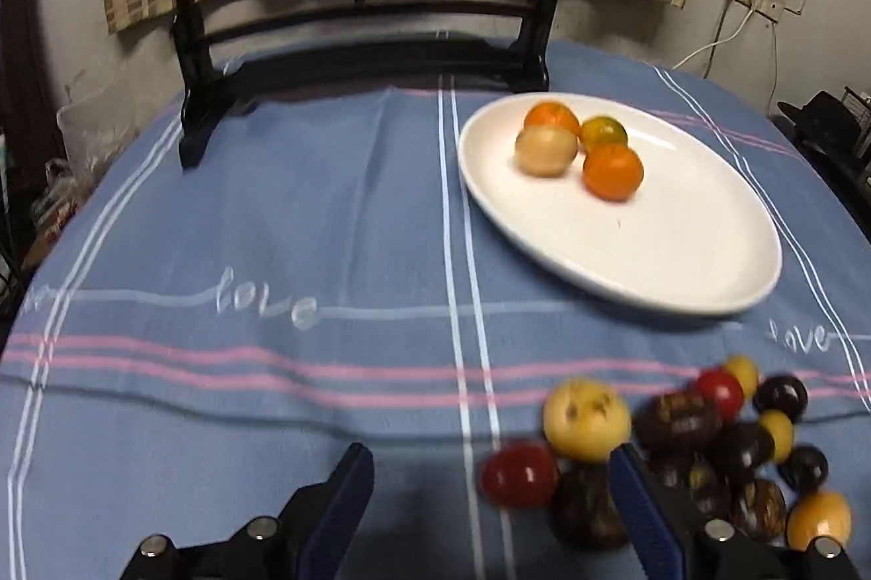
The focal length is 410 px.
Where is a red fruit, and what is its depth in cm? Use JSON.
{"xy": [520, 475], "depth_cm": 15.5}
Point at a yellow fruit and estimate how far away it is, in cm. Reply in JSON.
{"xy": [586, 419], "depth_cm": 16.4}
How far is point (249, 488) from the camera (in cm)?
15.1
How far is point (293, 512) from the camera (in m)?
0.078
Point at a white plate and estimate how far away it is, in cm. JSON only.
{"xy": [693, 243], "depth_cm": 27.2}
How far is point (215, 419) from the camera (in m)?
0.163
